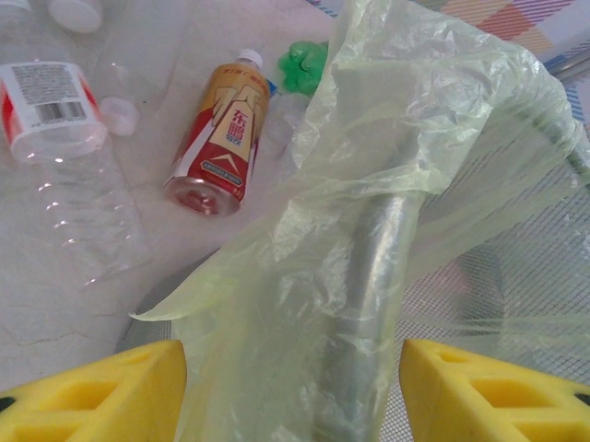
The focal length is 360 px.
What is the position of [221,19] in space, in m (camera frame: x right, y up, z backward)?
(-0.082, 0.243, -0.431)

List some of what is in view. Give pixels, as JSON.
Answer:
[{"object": "pale green liner", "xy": [387, 138]}]

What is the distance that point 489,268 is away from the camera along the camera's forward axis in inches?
10.40

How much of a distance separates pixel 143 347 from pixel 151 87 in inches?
10.88

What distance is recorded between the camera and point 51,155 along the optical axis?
265 millimetres

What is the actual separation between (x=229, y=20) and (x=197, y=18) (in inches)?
1.71

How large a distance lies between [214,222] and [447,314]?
0.745 feet

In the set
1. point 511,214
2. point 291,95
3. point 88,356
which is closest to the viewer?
point 511,214

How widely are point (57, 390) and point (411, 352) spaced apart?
74 millimetres

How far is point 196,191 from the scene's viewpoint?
31.4 cm

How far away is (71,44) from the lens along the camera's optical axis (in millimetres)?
320

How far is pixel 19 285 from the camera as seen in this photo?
258mm

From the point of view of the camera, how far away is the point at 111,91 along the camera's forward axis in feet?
0.976

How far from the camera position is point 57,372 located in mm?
259

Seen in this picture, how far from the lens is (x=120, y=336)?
0.943 ft

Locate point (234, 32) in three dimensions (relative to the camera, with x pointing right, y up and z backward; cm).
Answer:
(-6.7, 23.1, -43.8)

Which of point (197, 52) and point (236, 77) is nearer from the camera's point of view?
point (236, 77)

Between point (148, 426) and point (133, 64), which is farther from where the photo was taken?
point (133, 64)
